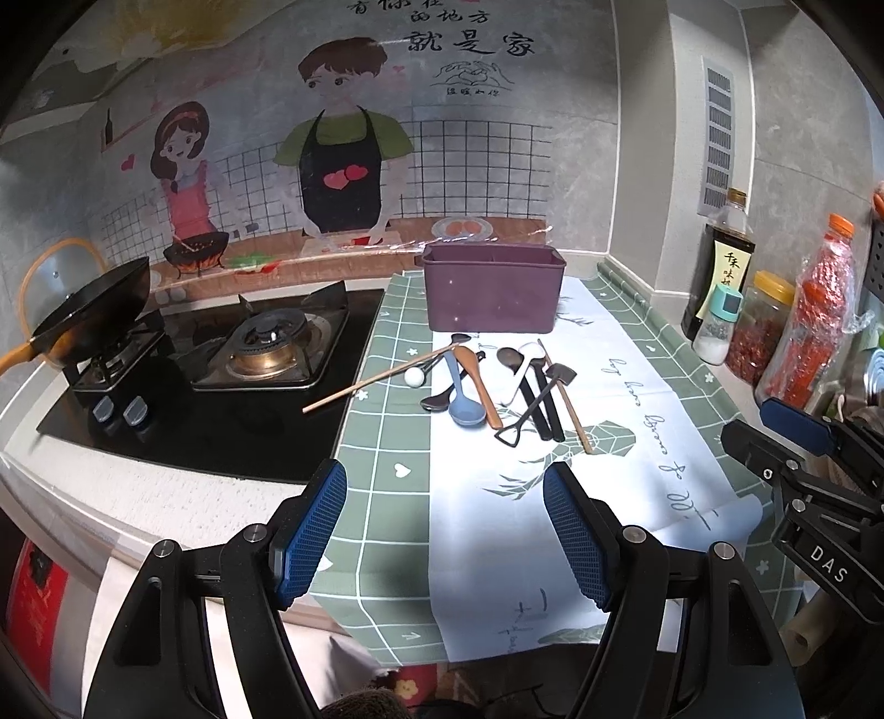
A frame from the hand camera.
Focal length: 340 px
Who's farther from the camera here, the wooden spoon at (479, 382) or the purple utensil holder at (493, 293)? The purple utensil holder
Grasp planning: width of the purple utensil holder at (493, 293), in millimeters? 182 millimeters
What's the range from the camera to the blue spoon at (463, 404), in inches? 14 inches
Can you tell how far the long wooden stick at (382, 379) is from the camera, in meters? 0.39 meters
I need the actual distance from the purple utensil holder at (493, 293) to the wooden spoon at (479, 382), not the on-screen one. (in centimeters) 13 centimeters
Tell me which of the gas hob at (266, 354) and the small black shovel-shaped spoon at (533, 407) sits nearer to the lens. The small black shovel-shaped spoon
